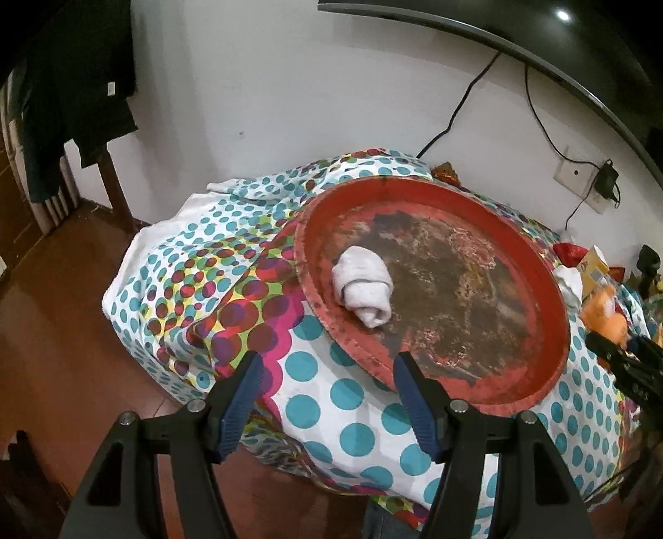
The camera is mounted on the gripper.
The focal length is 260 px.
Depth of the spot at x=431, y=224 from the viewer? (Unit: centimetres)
The distance from the camera to the spot at x=431, y=224 is 32.6 centimetres.

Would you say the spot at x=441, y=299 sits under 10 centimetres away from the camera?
no

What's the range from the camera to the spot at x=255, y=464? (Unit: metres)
In this image, the depth of the spot at x=255, y=464 is roughly 0.590 metres.

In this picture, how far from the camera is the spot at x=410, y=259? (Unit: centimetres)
The z-distance from the camera to the spot at x=410, y=259 is 27.2 centimetres.

